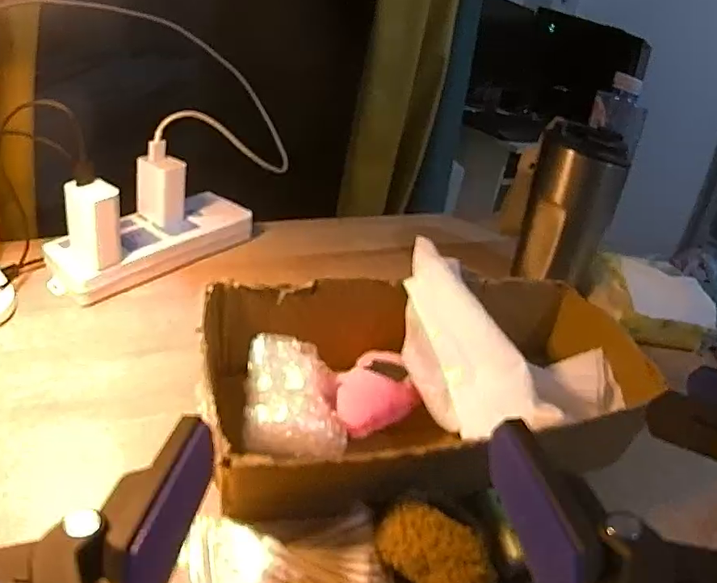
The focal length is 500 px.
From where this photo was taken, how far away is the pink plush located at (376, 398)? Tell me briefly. Looks like 26.5 cm.
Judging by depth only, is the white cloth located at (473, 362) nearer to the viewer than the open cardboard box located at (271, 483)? no
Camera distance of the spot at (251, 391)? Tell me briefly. 24.9 cm or so.
